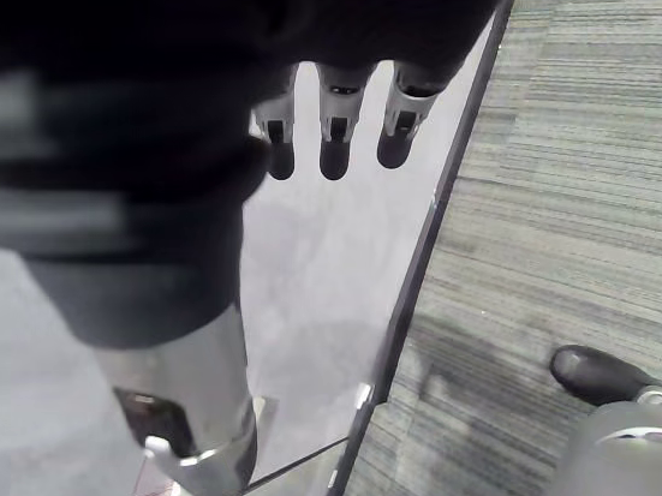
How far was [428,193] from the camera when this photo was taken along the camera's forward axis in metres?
0.59

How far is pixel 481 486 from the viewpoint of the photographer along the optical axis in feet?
1.80

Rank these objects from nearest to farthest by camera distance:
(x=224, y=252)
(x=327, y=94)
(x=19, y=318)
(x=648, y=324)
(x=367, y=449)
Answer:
(x=224, y=252), (x=327, y=94), (x=19, y=318), (x=648, y=324), (x=367, y=449)

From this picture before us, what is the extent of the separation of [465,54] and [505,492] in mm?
643

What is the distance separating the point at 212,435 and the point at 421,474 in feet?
2.10

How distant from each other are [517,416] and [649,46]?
23.11 inches

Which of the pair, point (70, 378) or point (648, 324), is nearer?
point (70, 378)

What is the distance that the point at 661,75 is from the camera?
0.55 metres

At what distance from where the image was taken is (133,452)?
0.26 m

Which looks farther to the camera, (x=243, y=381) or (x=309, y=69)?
(x=309, y=69)

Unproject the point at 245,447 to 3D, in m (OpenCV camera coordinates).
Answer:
(-0.020, 0.046, 0.082)

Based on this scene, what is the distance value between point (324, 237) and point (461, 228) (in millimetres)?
345

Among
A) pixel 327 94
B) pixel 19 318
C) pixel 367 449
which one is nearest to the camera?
pixel 327 94

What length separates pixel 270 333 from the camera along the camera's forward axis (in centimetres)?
35.5

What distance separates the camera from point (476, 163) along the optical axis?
65.2cm

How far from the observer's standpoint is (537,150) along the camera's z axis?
0.61m

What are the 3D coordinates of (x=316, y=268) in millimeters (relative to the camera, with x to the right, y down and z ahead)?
(-16, 22, 390)

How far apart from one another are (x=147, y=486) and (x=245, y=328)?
14.4 centimetres

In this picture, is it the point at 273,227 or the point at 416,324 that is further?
the point at 416,324

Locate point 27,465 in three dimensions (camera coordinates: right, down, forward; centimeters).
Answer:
(-17.8, 12.7, 19.7)

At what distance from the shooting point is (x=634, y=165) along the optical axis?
54.6 cm

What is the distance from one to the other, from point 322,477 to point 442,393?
0.773ft

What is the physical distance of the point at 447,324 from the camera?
0.62 metres
